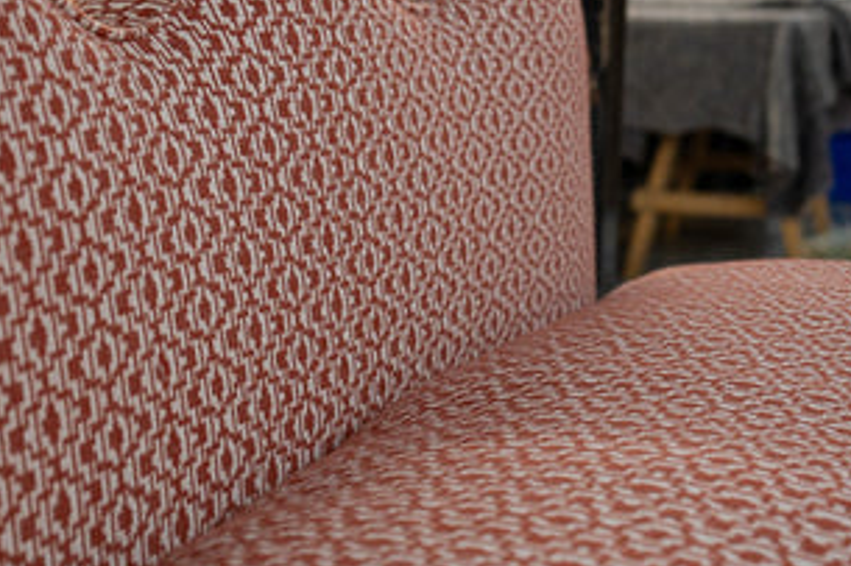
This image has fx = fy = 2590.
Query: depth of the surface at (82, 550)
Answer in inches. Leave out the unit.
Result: 92.1
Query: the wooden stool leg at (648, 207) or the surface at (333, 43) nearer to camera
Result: surface at (333, 43)
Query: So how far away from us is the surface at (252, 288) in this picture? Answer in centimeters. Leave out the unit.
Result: 243.9
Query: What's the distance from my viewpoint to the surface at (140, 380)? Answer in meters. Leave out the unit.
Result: 2.369
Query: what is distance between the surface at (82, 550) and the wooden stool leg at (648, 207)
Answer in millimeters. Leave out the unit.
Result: 2698
